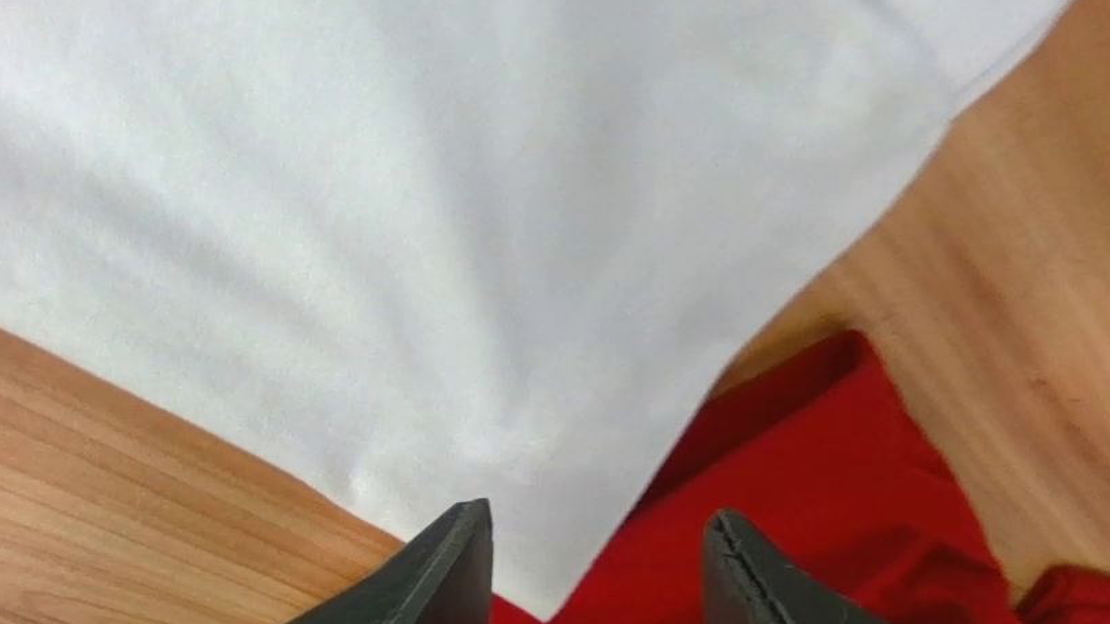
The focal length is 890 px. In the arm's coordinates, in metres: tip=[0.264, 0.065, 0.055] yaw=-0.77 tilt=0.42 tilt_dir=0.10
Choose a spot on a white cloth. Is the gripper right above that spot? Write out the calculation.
White cloth: at (398, 186)
Spot straight below the gripper: (537, 390)
Error right in the picture: about -0.023 m
Error up in the picture: about 0.046 m
Picture right, in the arm's axes = (cos(yaw), sin(yaw)) = (cos(-0.77), sin(-0.77)) = (0.718, -0.696)
Picture up, in the arm's axes = (-sin(yaw), cos(yaw)) = (0.696, 0.718)
Move = error right * picture right + error up * picture up = -0.023 * (0.718, -0.696) + 0.046 * (0.696, 0.718) = (0.016, 0.049) m
Goal = tip + move = (0.264, 0.065) + (0.016, 0.049) = (0.280, 0.114) m
Length of the move = sqrt(0.016^2 + 0.049^2) = 0.052 m
Lined up (within 0.02 m)? 0.052 >= 0.02, so no
